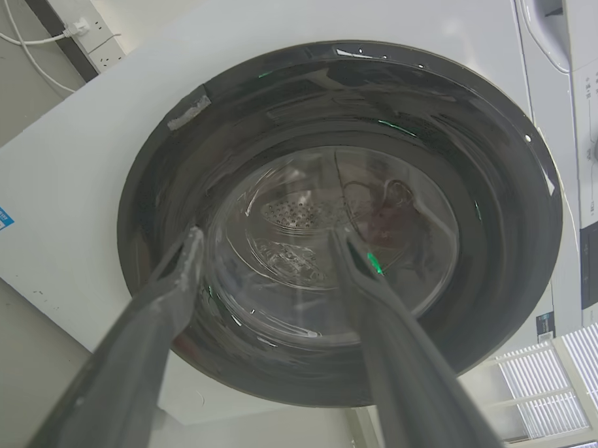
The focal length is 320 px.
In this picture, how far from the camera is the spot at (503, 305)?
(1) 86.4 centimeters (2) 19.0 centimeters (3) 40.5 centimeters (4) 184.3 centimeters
3
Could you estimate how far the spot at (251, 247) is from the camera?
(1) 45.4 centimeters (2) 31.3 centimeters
1
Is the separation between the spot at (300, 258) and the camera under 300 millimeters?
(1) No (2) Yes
1
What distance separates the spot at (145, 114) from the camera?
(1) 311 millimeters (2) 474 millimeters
1
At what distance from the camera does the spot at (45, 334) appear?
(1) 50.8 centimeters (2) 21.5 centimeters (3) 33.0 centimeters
1
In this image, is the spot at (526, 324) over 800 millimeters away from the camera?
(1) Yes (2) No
2
